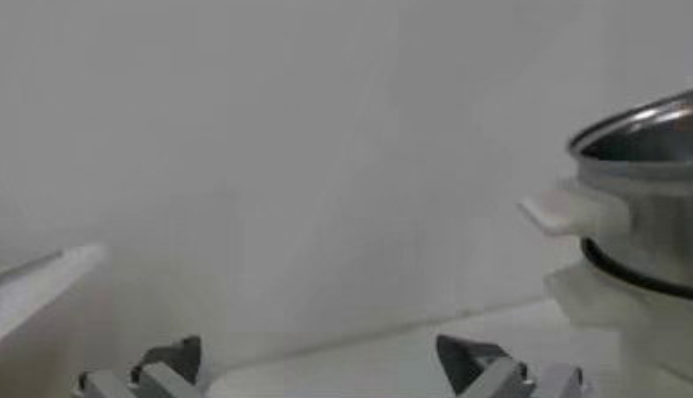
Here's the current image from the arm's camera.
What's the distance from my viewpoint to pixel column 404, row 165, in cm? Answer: 68.7 centimetres, roughly.
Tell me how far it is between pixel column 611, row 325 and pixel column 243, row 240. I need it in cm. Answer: Straight line: 44.5 centimetres.
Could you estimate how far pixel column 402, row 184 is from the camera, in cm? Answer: It's 69.2 centimetres away.
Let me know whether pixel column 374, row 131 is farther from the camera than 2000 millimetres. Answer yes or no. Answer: no
